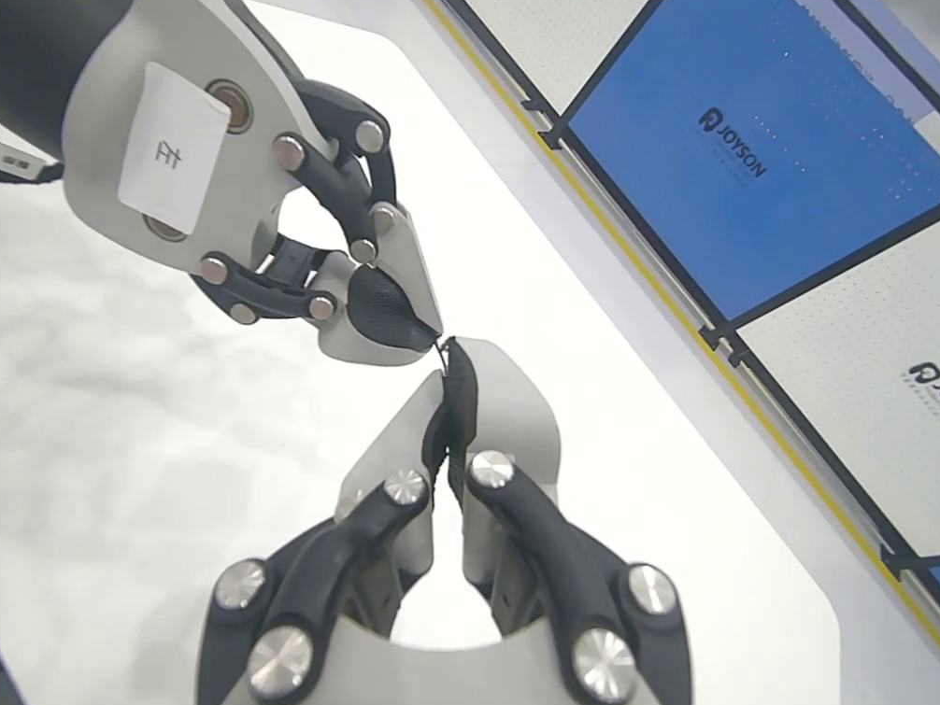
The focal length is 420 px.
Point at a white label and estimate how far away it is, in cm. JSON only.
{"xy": [177, 129], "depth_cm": 11.1}
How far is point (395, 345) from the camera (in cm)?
16.5
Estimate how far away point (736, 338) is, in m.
1.78
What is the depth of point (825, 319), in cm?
154.7
